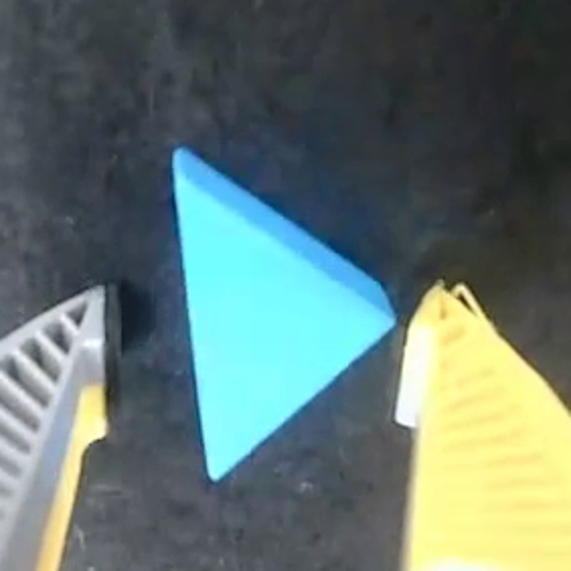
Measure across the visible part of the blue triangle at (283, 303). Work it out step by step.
Real size ≈ 2.3 cm
Opposite edges: (190, 314), (383, 292)
Apparent size = √((383 − 190)² + (314 − 292)²) = 194 px
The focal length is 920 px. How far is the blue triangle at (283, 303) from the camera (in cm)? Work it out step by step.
Depth = focal length × real size / apparent size = 920 × 2.3 / 194 = 10.9 cm
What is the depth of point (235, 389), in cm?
11.2
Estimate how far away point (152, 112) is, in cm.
9.6
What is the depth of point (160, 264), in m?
0.106
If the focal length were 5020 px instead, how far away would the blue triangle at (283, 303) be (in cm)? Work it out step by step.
Depth = focal length × real size / apparent size = 5020 × 2.3 / 194 = 59.5 cm
